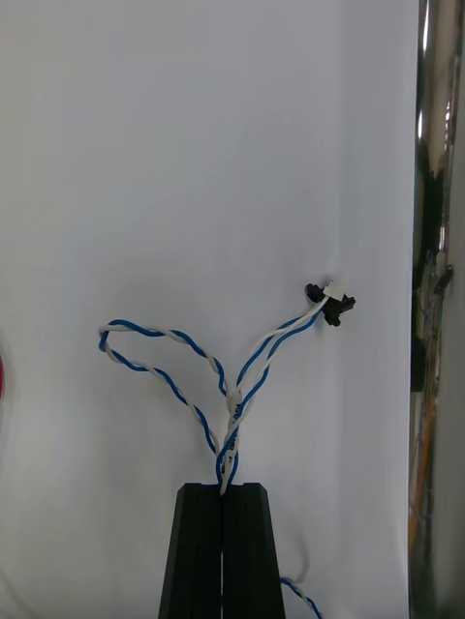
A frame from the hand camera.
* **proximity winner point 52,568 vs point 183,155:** Point 183,155
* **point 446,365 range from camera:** 11.6 cm
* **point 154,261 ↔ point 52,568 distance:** 12.3 cm
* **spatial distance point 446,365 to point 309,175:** 7.1 cm
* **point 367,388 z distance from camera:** 12.6 cm
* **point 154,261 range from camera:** 11.6 cm
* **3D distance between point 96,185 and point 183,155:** 2.7 cm
